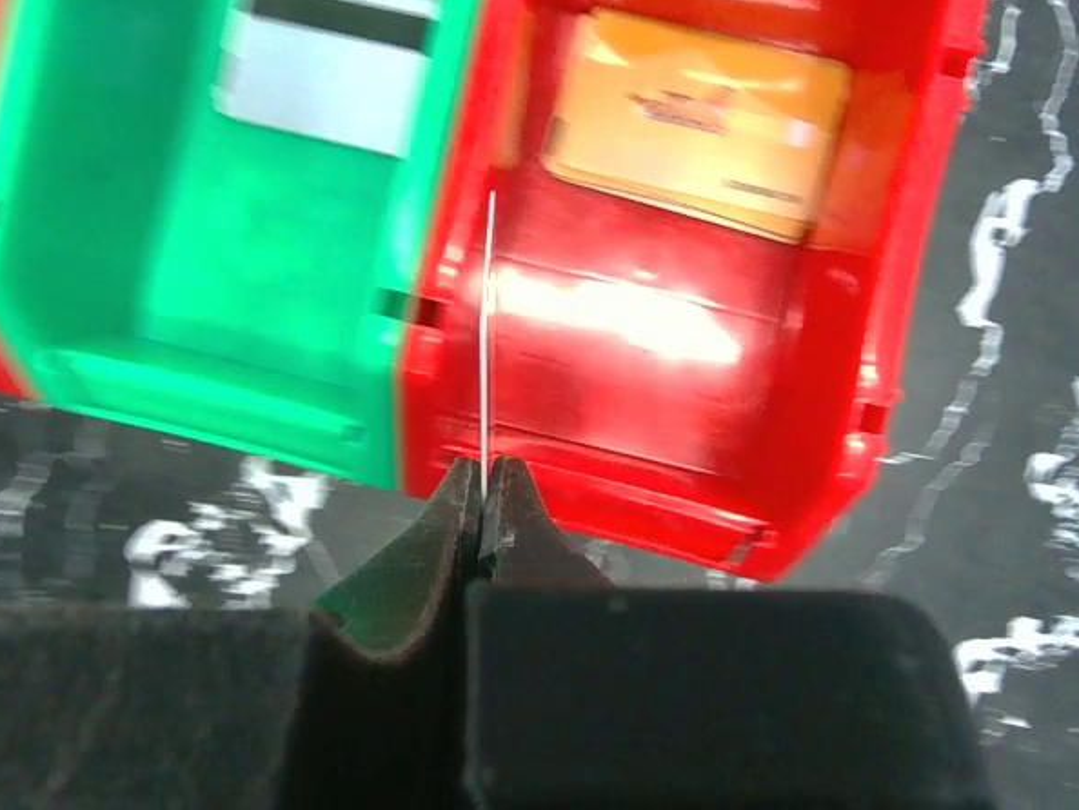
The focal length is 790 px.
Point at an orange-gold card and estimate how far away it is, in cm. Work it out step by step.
Position in the image: (700, 111)
Endpoints: (674, 207), (720, 35)
Span in the image = √((720 - 674)² + (207 - 35)²) = 178 px
Actual span ≈ 5.8 cm
Depth = focal length × actual span / span in the image = 790 × 5.8 / 178 = 25.7 cm
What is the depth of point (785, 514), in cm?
22.3
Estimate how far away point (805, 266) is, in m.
0.261
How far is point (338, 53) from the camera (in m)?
0.270
